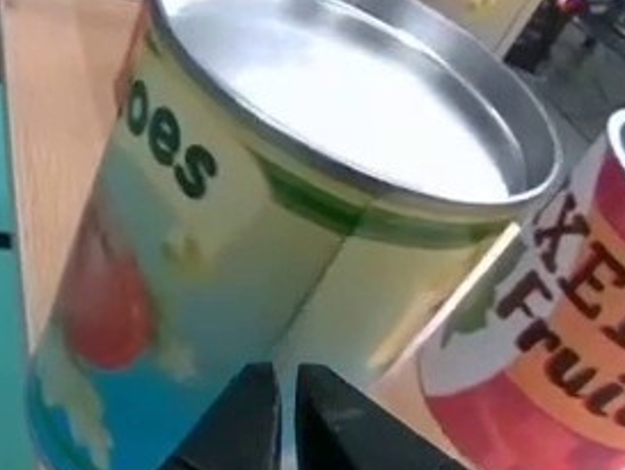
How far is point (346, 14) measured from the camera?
13.9 cm

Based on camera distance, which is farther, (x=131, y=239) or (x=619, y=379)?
(x=619, y=379)

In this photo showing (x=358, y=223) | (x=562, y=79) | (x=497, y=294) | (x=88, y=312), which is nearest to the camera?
(x=358, y=223)

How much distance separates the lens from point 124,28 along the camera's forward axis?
292 mm

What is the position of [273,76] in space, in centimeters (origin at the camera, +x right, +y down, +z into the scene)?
(-0.6, -2.4, 11.4)

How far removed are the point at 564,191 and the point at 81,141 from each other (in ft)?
0.468

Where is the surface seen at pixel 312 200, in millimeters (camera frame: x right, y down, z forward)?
(0, -4, 98)

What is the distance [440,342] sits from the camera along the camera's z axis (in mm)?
212

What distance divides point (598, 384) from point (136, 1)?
23.5 cm

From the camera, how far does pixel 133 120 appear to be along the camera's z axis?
111mm

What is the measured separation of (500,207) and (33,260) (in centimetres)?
12.9

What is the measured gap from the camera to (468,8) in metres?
0.253

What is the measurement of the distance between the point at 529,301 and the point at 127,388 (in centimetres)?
10.2

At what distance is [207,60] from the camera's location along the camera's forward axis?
10.6 cm

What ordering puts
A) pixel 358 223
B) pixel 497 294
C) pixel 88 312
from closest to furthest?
pixel 358 223 < pixel 88 312 < pixel 497 294

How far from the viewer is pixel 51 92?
0.244m

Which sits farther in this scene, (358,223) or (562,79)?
(562,79)

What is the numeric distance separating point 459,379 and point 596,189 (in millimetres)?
61

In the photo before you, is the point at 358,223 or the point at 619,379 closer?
the point at 358,223

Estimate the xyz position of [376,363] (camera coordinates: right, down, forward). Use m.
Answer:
(0.010, 0.021, 0.125)

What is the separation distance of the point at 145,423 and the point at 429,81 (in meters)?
0.078

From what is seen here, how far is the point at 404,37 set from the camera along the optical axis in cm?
13.9

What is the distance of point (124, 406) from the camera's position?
129 millimetres
